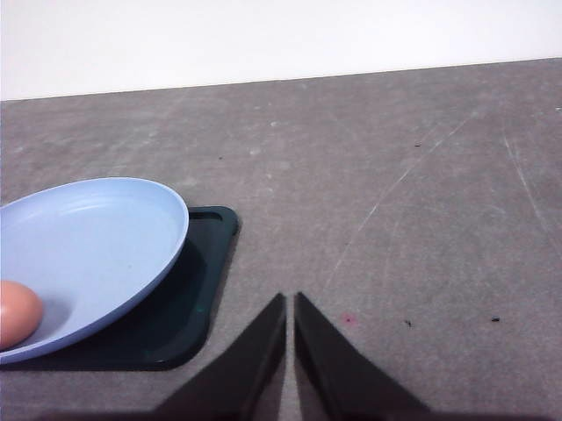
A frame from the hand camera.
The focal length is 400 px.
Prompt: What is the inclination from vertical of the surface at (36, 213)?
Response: 51°

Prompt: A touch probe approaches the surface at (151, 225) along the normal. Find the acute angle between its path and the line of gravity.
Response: 16°

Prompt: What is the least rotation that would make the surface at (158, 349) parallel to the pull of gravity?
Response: 86°

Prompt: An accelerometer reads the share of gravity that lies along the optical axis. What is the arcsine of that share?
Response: 35°

